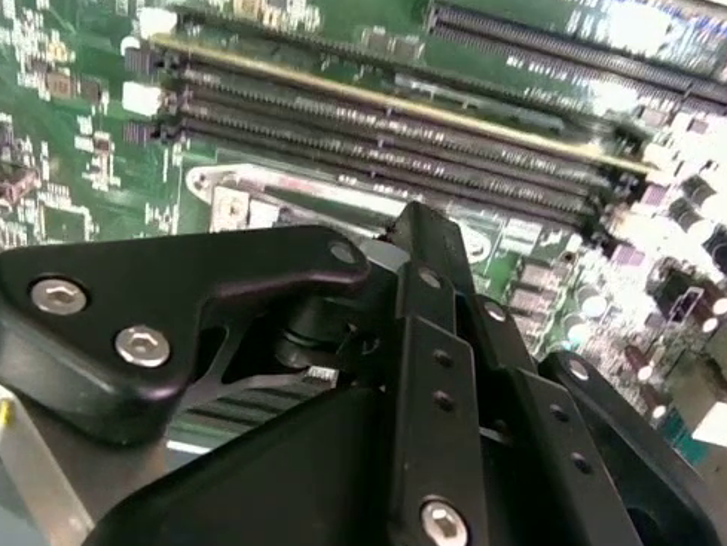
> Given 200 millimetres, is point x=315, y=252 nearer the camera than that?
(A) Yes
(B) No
(A)
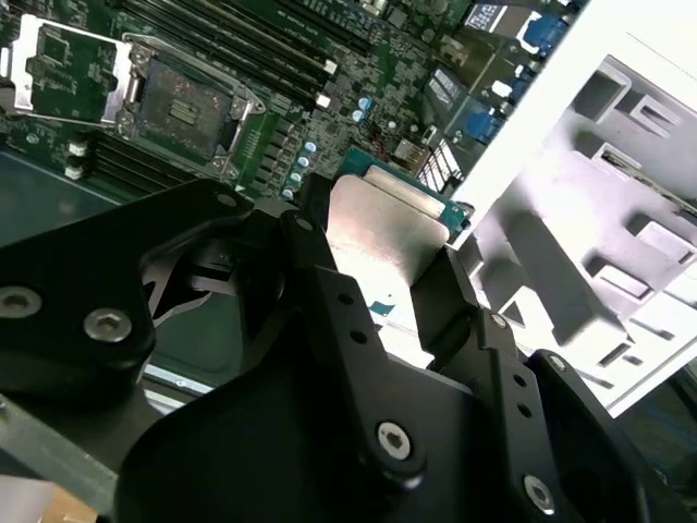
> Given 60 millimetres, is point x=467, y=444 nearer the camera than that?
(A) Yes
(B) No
(B)
